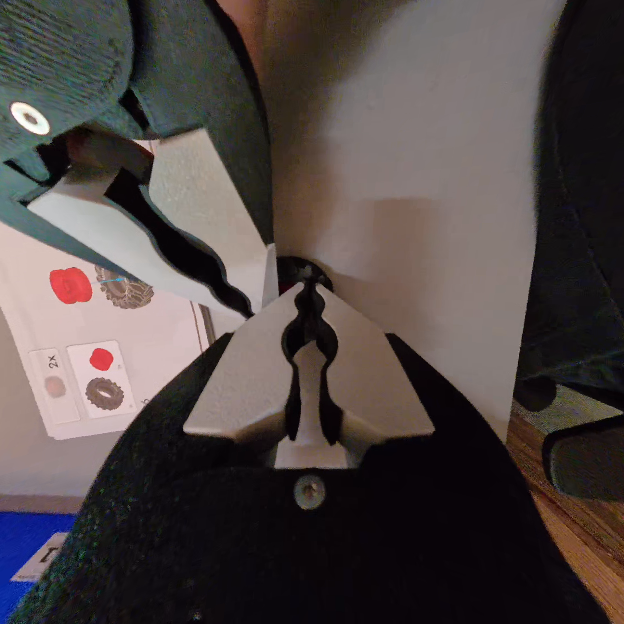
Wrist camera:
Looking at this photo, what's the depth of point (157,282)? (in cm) 10.9 centimeters
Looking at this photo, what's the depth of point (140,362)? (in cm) 17.8 centimeters
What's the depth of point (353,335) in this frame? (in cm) 9.6 centimeters
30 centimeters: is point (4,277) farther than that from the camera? No
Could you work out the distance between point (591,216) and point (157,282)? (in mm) 216 millimeters
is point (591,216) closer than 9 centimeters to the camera No
